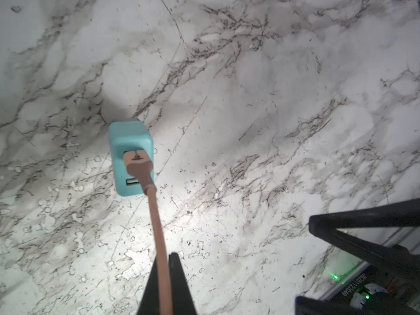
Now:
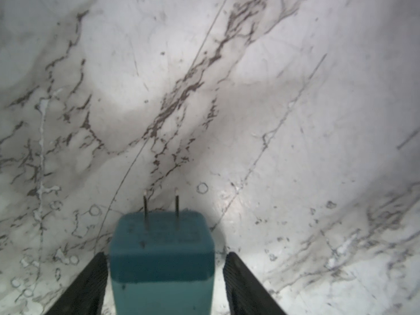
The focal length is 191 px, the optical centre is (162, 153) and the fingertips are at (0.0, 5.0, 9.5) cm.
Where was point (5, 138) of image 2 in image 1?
[54, 114]
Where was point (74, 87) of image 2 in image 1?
[95, 94]
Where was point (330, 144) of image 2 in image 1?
[211, 135]
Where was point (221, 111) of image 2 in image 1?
[164, 114]
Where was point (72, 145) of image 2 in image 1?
[90, 122]
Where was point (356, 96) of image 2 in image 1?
[220, 114]
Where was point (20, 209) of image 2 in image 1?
[54, 155]
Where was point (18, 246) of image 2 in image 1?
[48, 178]
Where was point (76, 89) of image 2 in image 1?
[96, 95]
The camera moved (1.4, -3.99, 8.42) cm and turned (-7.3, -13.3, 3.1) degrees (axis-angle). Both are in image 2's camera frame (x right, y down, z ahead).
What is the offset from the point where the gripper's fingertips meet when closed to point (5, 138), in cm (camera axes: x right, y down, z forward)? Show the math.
Same point in image 1: (54, 114)
Lens distortion: small
With the camera's turn undone = (54, 114) rotated by (7.3, 13.3, -3.1) degrees = (102, 97)
Parallax in x = 102 − 5 = 97 px
Pixels from centre = 102 − 162 = -60 px
Depth = (focal length × move right − pixels from centre × move ahead) / parallax = (191 × 1.4 − (-60) × 8.42) / 97 = (267.4 − (-505.2)) / 97 = 772.6 / 97 = 8.0 cm
Right of the camera = (x − centre x) × depth / focal length = (5 − 162) × 8.0 / 191 = -6.6 cm
Down from the camera = (y − centre y) × depth / focal length = (138 − 153) × 8.0 / 191 = -0.6 cm
From the fingertips = (right, down, depth) − fingertips = (-6.6, -0.6, 8.0) − (0.0, 5.0, 9.5) = (-6.6, -5.6, -1.5) cm
Between the fingers? no
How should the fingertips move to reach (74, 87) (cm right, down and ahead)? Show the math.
Same point in image 1: (95, 94)
Lens distortion: small
With the camera's turn undone = (95, 94) rotated by (7.3, 13.3, -3.1) degrees = (136, 73)
Parallax in x = 136 − 74 = 62 px
Pixels from centre = 136 − 162 = -26 px
Depth = (focal length × move right − pixels from centre × move ahead) / parallax = (191 × 1.4 − (-26) × 8.42) / 62 = (267.4 − (-218.92)) / 62 = 486.32 / 62 = 7.8 cm
Right of the camera = (x − centre x) × depth / focal length = (74 − 162) × 7.8 / 191 = -3.6 cm
Down from the camera = (y − centre y) × depth / focal length = (87 − 153) × 7.8 / 191 = -2.7 cm
From the fingertips = (right, down, depth) − fingertips = (-3.6, -2.7, 7.8) − (0.0, 5.0, 9.5) = (-3.6, -7.7, -1.7) cm
Between the fingers? no
